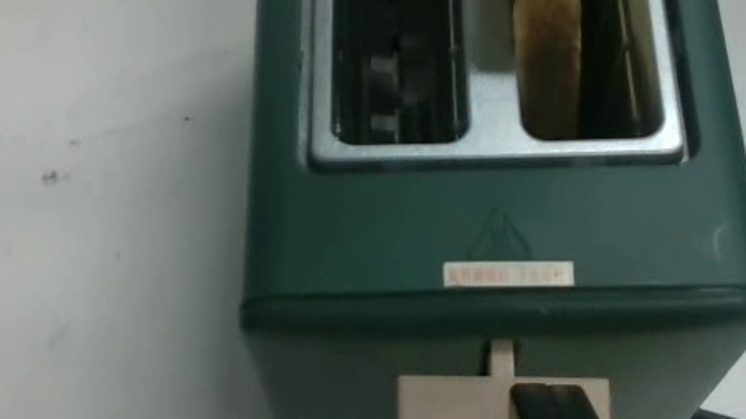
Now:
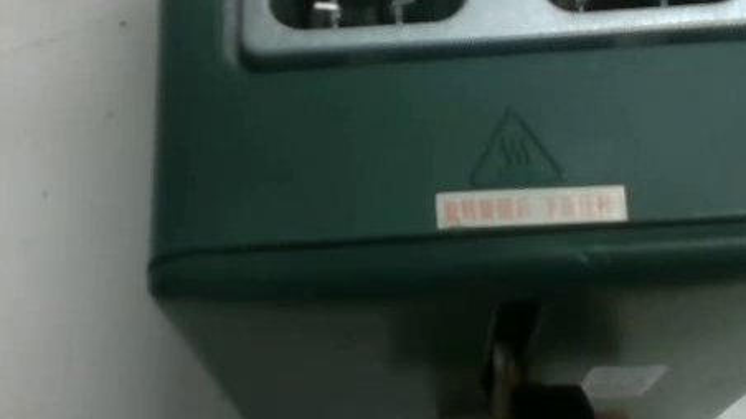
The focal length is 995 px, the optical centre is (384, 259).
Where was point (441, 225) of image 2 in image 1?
[446, 284]
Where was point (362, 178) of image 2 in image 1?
[392, 250]
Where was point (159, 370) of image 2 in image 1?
[206, 403]
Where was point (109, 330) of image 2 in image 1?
[167, 369]
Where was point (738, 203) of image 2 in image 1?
[650, 277]
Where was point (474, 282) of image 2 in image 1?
[467, 324]
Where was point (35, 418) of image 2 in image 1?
out of view
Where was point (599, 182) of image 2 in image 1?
[556, 258]
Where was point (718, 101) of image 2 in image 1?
[640, 206]
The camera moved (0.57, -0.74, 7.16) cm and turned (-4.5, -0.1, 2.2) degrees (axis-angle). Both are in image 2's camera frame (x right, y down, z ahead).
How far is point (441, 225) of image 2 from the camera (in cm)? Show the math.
Match in image 1: (446, 284)
Lens distortion: small
With the camera's turn undone = (446, 284) rotated by (4.5, 0.1, -2.2) degrees = (447, 203)
Parallax in y = 203 - 225 = -22 px
Pixels from centre = 203 - 259 = -56 px
Depth = (focal length * move down - pixels from centre * move ahead) / parallax = (995 * (-0.74) - (-56) * 7.16) / (-22) = (-736.3 - (-400.96)) / (-22) = -335.34 / (-22) = 15.2 cm
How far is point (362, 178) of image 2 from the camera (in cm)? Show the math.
Match in image 1: (392, 250)
Lens distortion: small
With the camera's turn undone = (392, 250) rotated by (4.5, 0.1, -2.2) degrees = (392, 171)
Parallax in x = 392 - 362 = 30 px
Pixels from centre = 392 - 384 = 8 px
Depth = (focal length * move right - pixels from centre * move ahead) / parallax = (995 * 0.57 - 8 * 7.16) / 30 = (567.15 - 57.28) / 30 = 509.87 / 30 = 17.0 cm
